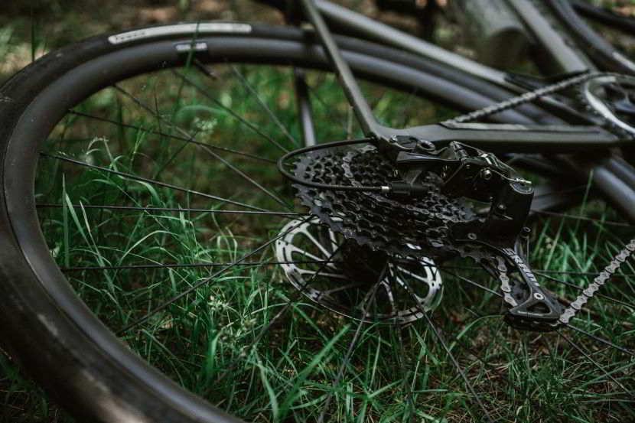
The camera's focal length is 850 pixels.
I'm curious how long the disc brake rotor is.
Answer: about 166 mm
From end to end, how long is the spoke at <186, 265>?
Answer: about 236 mm
